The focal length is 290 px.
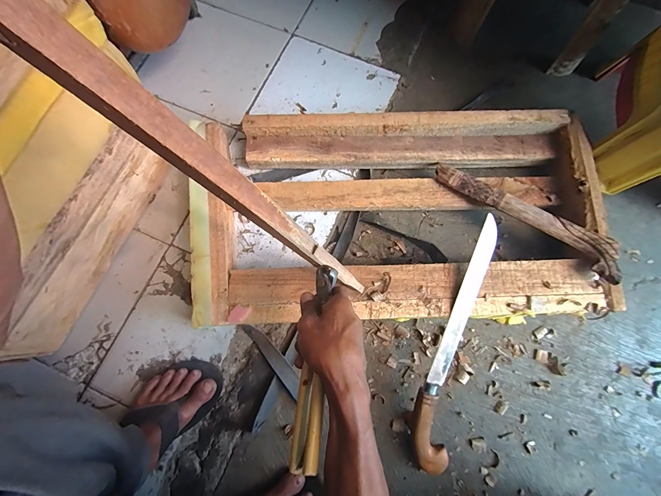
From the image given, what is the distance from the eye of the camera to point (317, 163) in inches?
24.66

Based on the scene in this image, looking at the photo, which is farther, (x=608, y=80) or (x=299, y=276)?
(x=608, y=80)

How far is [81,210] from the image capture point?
0.50 meters

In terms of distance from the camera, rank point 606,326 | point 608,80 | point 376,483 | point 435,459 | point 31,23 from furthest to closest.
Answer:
point 608,80 → point 606,326 → point 435,459 → point 376,483 → point 31,23

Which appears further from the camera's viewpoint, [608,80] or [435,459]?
[608,80]

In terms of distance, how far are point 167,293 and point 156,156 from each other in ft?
0.92

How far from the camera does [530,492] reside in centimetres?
52.0

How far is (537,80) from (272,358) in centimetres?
88.8

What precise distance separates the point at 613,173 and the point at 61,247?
3.460 feet

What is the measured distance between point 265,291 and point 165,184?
0.36 m

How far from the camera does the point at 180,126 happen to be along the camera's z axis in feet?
0.69

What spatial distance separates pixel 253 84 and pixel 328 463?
0.76 metres

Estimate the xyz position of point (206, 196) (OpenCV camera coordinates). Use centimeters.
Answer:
(-23.1, -9.6, 54.7)

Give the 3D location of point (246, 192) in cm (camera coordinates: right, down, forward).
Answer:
(-7.6, -5.0, 26.7)

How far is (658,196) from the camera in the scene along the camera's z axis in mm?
649

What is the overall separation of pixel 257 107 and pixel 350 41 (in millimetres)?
295

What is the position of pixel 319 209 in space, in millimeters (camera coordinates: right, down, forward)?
(-23, -81, 620)

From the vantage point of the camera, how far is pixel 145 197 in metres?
0.62

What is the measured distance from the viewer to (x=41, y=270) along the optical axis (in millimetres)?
475

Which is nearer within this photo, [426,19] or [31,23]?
[31,23]

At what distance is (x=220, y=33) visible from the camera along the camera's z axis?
74.7 cm

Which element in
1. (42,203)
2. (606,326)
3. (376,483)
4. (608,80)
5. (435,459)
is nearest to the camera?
(376,483)

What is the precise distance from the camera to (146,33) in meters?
0.57
